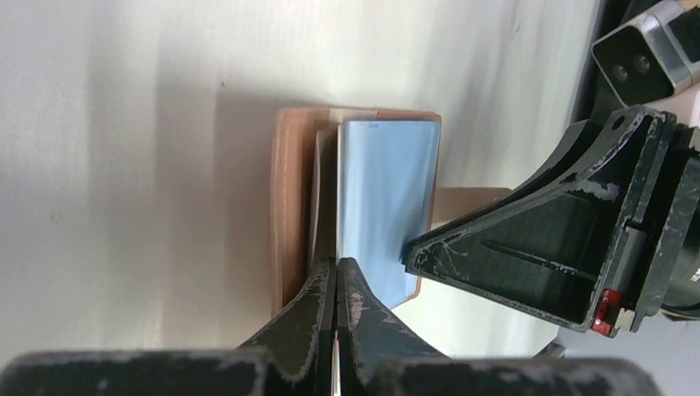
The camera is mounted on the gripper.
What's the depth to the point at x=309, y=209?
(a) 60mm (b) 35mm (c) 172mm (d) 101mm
c
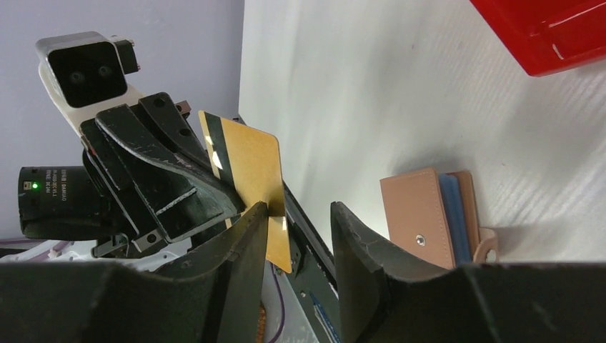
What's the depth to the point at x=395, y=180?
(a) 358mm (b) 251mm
b
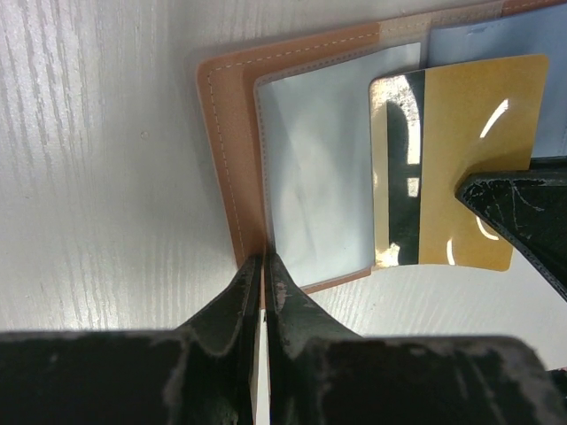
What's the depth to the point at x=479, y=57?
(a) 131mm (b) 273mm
a
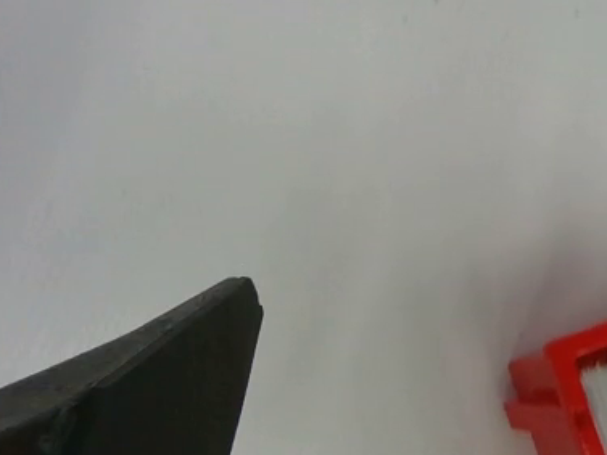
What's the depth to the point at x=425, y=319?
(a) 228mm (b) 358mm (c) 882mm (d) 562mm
b
